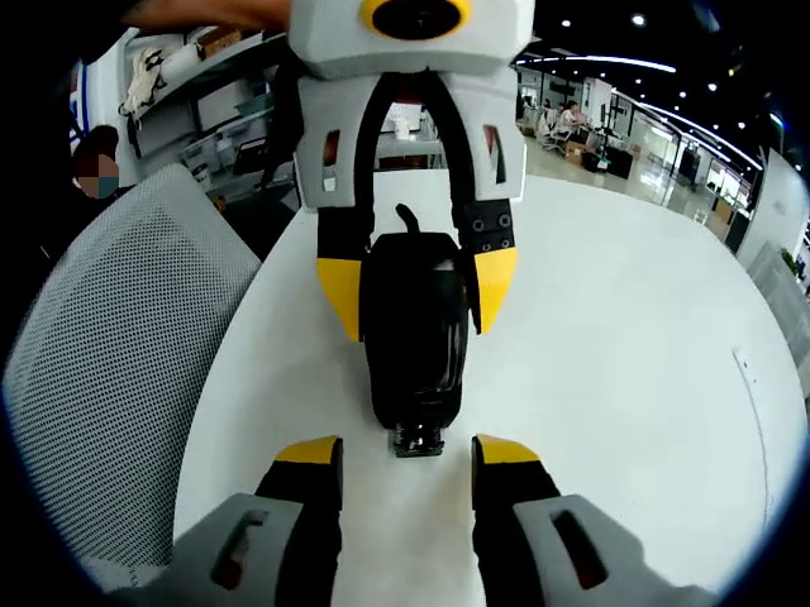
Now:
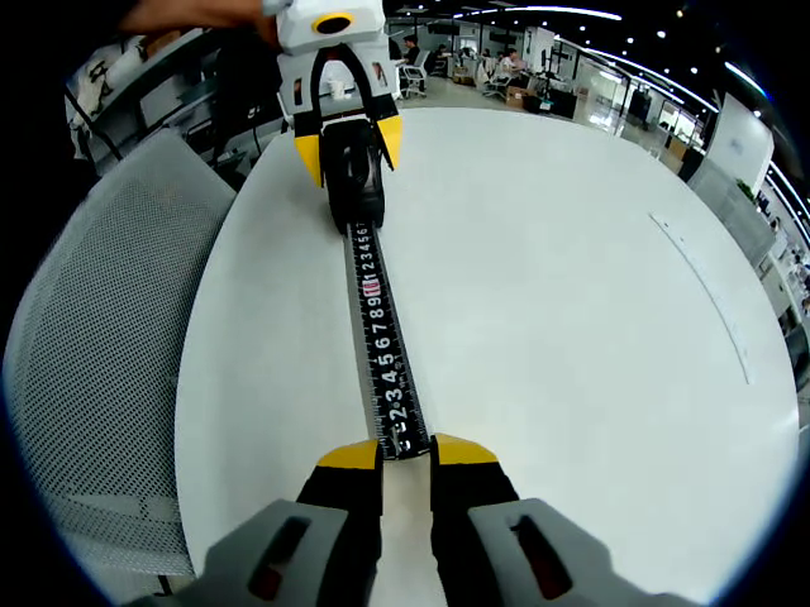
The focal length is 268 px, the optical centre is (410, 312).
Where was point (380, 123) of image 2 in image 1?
[479, 258]
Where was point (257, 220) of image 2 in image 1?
[273, 333]
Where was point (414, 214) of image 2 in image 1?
[497, 392]
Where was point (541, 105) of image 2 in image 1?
[598, 164]
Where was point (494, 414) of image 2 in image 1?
out of view
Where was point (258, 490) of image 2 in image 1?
out of view
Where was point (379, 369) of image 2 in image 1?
out of view
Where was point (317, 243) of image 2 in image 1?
[350, 419]
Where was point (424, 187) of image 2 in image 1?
[512, 332]
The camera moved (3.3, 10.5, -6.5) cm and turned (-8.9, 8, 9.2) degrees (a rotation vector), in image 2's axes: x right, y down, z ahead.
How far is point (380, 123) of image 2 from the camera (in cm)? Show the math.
Match in image 1: (479, 258)
Lens distortion: too large to triangulate
Estimated depth ≈ 17.2 cm
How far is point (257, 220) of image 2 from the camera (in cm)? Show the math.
Match in image 1: (273, 333)
Lens distortion: too large to triangulate
Estimated depth ≈ 24.1 cm
